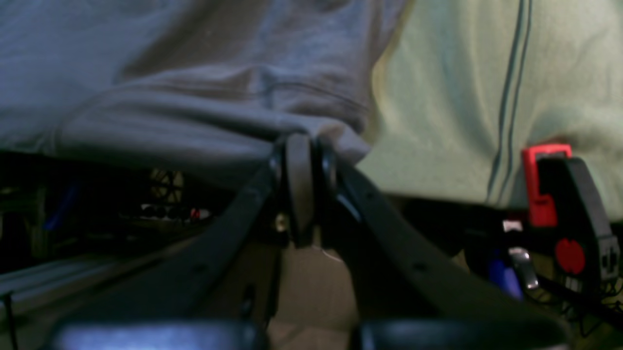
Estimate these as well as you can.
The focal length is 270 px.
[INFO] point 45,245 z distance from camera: 24 centimeters
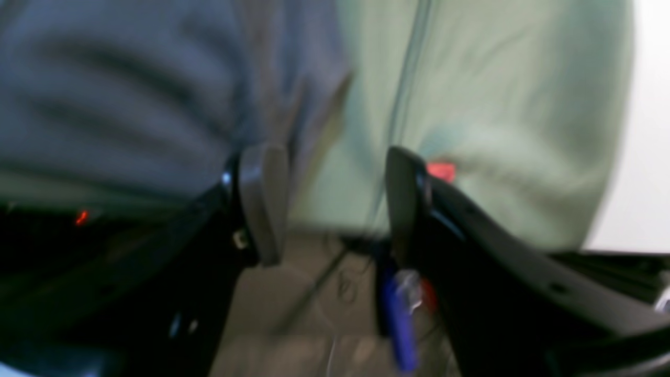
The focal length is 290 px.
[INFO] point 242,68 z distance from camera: 16 centimeters
